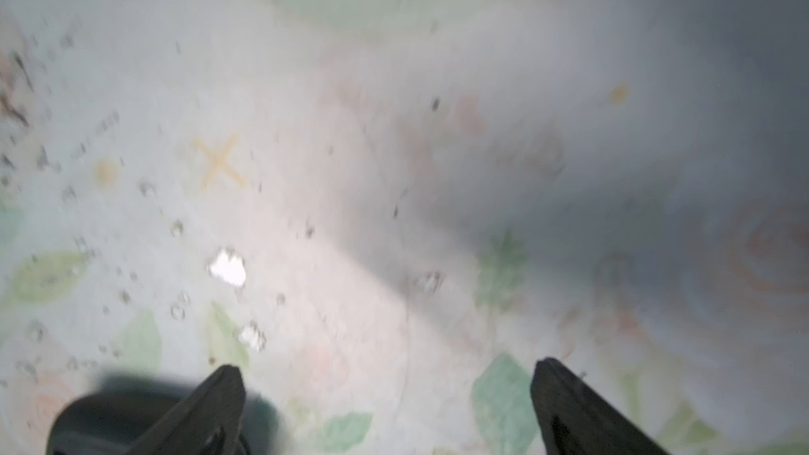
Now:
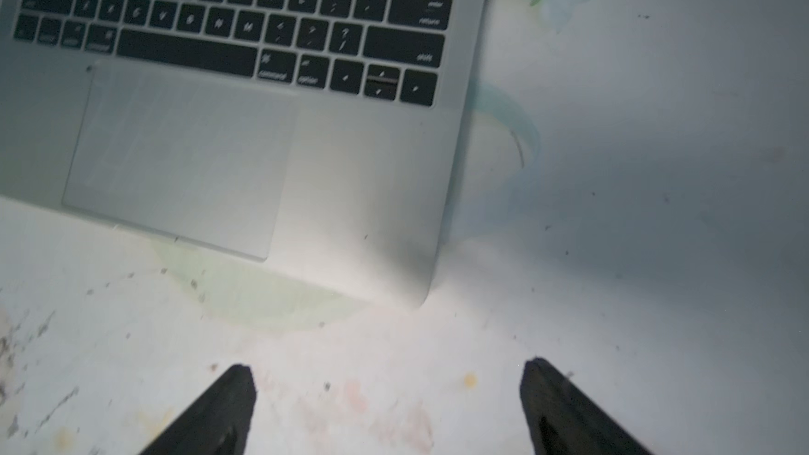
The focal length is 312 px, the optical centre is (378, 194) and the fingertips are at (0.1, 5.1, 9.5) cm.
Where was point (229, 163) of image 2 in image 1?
out of view
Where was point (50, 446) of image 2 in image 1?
[89, 181]
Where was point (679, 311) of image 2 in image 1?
out of view
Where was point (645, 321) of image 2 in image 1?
out of view
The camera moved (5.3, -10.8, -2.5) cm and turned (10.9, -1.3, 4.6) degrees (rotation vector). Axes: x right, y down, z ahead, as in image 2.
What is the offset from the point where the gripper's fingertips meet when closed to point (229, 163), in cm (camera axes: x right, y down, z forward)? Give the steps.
In image 1: out of view, so can't triangulate
Depth by eye ≈ 18.0 cm
Right of the camera = (x − centre x) × depth / focal length = (229 − 378) × 18.0 / 312 = -8.6 cm
Down from the camera = (y − centre y) × depth / focal length = (163 − 194) × 18.0 / 312 = -1.8 cm
Offset = (right, down, depth) − fingertips = (-8.6, -1.8, 18.0) − (0.1, 5.1, 9.5) = (-8.7, -6.9, 8.5) cm
Between the fingers? no
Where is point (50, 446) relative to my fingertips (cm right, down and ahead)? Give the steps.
In image 1: (89, 181)
Lens distortion: small, but non-square pixels can throw off triangulation
Depth by eye ≈ 19.0 cm
Right of the camera ≈ -20.1 cm
Down from the camera ≈ 14.4 cm
Offset = (right, down, depth) − fingertips = (-20.1, 14.4, 19.0) − (0.1, 5.1, 9.5) = (-20.2, 9.3, 9.5) cm
Between the fingers? no
